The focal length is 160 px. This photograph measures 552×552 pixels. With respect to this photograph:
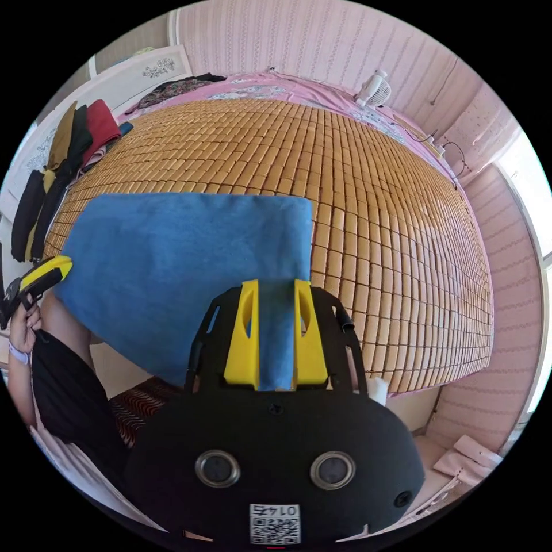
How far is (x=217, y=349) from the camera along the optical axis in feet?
0.229

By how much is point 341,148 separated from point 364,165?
0.258 feet

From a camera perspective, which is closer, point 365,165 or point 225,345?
point 225,345

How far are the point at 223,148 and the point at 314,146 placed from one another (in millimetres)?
215

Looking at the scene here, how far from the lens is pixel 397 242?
24.7 cm

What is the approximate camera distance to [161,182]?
240 millimetres

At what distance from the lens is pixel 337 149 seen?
31.2 centimetres

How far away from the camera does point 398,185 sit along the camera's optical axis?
1.001 feet

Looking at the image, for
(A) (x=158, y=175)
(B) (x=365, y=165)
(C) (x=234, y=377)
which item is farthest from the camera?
(B) (x=365, y=165)

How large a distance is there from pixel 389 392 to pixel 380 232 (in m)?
0.269

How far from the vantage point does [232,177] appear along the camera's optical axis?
0.252m

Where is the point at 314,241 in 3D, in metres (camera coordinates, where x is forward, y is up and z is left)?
(0.225, 0.058, -0.053)

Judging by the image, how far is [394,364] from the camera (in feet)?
0.619

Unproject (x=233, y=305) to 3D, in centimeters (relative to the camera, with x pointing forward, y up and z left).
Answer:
(9.4, -1.4, 2.7)

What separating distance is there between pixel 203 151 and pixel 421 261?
526mm

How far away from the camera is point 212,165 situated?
26.2 cm

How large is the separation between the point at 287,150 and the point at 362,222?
22.9 centimetres

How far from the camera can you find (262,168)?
0.264 m

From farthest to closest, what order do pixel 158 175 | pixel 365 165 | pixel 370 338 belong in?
pixel 365 165 → pixel 158 175 → pixel 370 338

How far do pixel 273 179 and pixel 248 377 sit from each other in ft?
0.979

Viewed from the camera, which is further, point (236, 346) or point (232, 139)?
point (232, 139)

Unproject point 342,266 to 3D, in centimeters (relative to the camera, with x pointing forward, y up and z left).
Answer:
(22.3, 2.2, -9.4)

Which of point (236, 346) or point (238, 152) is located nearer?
point (236, 346)
